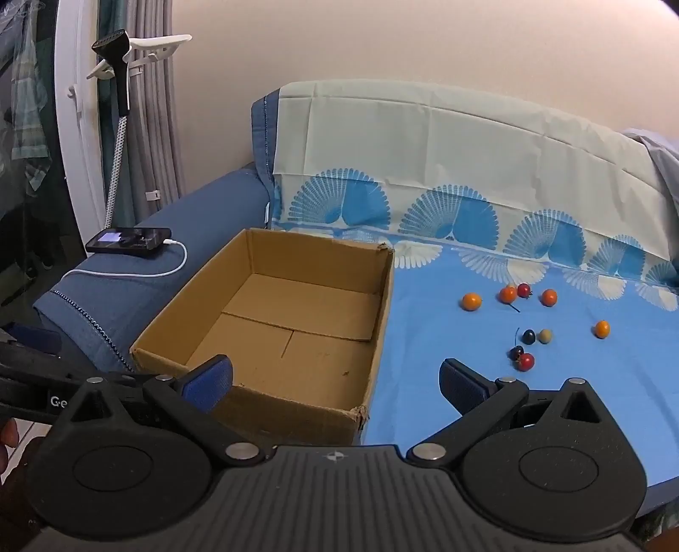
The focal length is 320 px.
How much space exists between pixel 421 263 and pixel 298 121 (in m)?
0.486

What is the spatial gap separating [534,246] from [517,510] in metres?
0.888

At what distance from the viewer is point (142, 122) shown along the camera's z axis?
2.345 feet

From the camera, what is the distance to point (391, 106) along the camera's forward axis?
70.0 centimetres

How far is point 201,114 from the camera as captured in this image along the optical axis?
0.952 metres

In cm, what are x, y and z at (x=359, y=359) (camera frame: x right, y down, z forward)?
(3.4, 11.1, 45.8)

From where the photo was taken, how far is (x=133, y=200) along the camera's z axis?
843 millimetres

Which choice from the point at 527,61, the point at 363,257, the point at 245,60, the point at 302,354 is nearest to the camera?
the point at 302,354

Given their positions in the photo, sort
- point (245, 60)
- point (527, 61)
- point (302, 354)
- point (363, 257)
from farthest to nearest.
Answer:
point (245, 60)
point (527, 61)
point (363, 257)
point (302, 354)

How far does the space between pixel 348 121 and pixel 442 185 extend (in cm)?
28.9

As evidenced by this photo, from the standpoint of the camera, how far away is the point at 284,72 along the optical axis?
2.696ft

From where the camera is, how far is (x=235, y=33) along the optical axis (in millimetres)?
764

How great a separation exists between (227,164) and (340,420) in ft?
3.352

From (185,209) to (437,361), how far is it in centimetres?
57.0

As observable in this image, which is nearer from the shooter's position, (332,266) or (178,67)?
(332,266)

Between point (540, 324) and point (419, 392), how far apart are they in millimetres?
325

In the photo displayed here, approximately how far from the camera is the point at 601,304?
59.2 centimetres

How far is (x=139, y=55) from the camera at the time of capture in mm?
572

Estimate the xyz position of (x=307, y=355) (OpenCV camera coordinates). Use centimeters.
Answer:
(-4.2, 10.6, 46.4)

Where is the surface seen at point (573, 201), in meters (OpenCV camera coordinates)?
(0.653, -0.227, 0.672)

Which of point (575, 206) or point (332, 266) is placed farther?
point (575, 206)

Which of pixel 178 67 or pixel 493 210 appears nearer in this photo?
pixel 493 210

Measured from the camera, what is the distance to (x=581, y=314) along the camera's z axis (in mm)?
566
